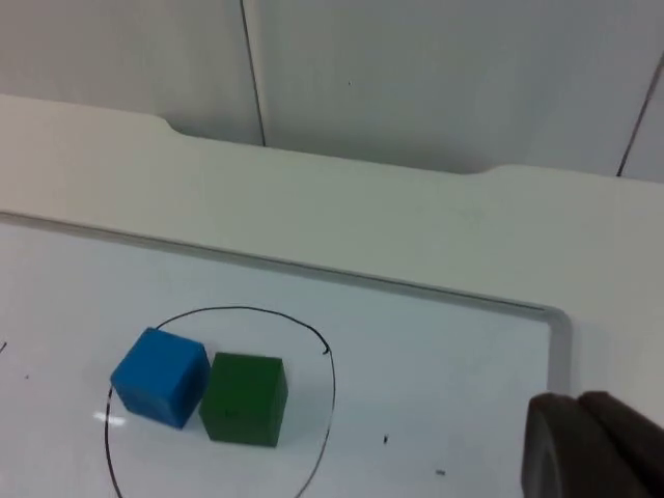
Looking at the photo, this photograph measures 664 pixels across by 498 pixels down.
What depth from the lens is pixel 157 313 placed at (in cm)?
55.3

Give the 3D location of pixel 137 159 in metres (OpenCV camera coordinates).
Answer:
(-0.215, -0.120, 0.708)

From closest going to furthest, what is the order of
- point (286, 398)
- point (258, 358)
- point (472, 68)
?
point (258, 358) → point (286, 398) → point (472, 68)

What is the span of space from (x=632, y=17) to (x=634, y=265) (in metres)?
0.212

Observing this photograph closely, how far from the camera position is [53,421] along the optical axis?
48.7 centimetres

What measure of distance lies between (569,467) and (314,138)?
67.2cm

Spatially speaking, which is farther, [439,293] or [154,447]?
[439,293]

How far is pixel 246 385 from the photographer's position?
440mm

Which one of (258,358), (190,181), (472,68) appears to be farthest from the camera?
(190,181)

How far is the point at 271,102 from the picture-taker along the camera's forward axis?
0.714 m

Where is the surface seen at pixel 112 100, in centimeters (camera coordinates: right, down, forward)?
(-26.4, -20.2, 77.3)

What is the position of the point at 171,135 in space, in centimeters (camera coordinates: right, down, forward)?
(-18.4, -15.2, 73.5)

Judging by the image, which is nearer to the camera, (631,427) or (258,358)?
(631,427)

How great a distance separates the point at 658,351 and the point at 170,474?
0.389 meters

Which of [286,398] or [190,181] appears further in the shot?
[190,181]

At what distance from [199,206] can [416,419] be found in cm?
31.8

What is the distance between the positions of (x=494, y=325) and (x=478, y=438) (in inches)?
4.20

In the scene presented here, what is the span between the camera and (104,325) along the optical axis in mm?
547

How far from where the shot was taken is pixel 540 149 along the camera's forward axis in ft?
2.177

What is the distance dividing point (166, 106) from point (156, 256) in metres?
0.244

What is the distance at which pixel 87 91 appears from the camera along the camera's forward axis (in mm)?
771

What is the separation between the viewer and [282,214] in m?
0.637

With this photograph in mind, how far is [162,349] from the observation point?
46.4 centimetres
